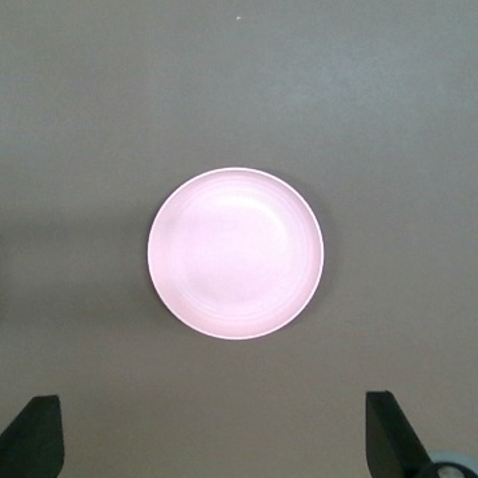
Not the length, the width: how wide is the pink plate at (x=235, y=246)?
Looks like 19.6 cm.
